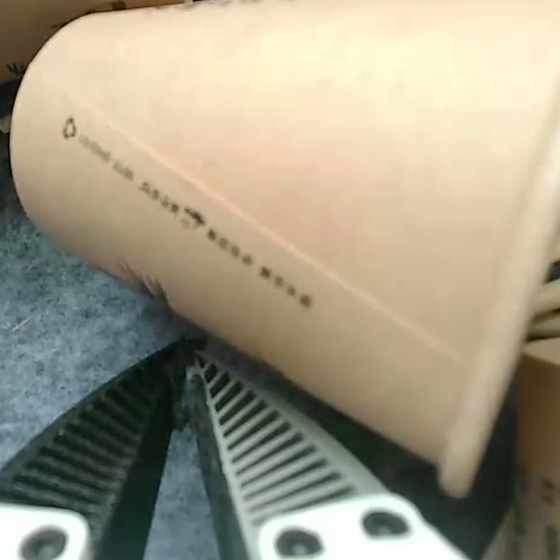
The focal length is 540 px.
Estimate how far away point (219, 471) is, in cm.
9.1
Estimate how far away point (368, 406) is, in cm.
7.6
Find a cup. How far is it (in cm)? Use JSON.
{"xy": [301, 186], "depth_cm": 7.2}
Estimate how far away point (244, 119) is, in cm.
7.6
